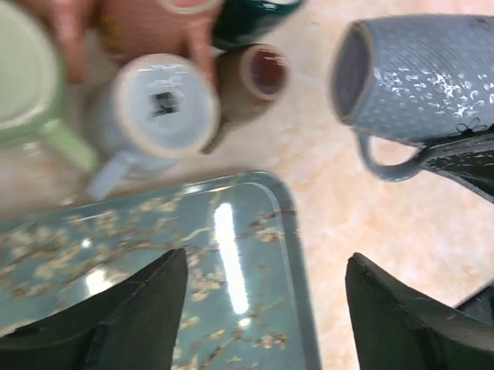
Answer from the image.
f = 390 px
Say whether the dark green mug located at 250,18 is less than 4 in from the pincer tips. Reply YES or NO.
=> NO.
